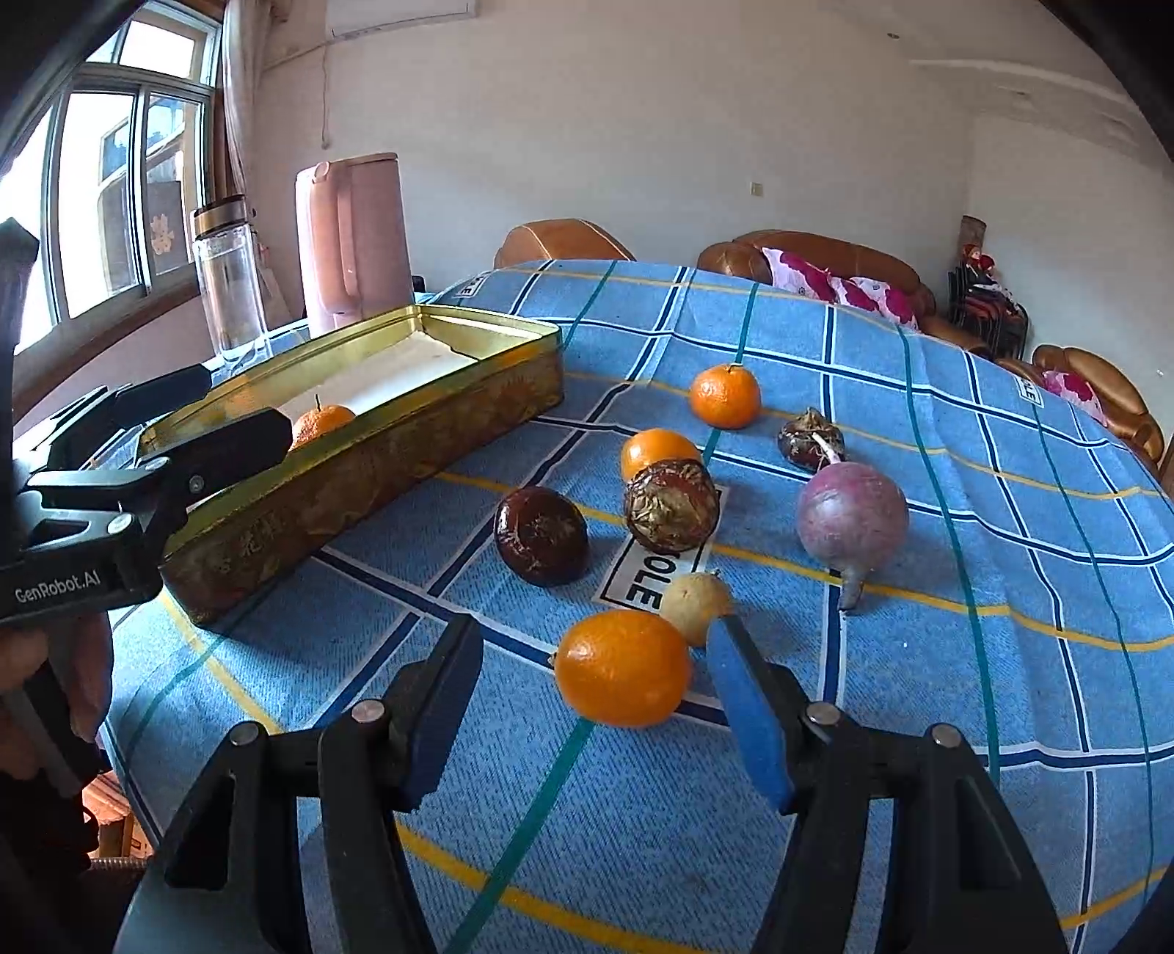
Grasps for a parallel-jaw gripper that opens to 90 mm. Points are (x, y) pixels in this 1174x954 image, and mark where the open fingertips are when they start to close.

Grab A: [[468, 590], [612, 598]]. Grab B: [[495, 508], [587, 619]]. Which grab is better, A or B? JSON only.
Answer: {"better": "B", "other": "slips"}

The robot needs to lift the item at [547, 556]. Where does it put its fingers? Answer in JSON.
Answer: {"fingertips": [[472, 561], [615, 547]]}

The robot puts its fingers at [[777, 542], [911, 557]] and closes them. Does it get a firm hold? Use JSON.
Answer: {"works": true}

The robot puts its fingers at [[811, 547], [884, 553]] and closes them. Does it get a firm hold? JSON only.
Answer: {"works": false, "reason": "too_narrow"}

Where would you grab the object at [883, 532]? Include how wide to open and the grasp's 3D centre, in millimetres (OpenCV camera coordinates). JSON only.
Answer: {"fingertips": [[757, 525], [922, 566]], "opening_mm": 83, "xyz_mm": [109, 18, 172]}

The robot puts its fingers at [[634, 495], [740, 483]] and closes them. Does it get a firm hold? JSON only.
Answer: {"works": false, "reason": "slips"}

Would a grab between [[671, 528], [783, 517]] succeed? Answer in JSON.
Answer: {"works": false, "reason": "finger_hits_object"}

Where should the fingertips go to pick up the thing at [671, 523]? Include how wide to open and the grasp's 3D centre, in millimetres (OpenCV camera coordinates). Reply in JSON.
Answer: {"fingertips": [[593, 509], [744, 535]], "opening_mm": 68, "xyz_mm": [33, 8, 195]}

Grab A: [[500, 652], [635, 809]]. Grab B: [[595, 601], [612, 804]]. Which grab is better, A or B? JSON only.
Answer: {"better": "B", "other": "slips"}

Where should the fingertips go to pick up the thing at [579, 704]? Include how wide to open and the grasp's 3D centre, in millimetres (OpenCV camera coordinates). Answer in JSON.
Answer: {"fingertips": [[528, 692], [704, 664]], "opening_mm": 58, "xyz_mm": [8, 55, 135]}

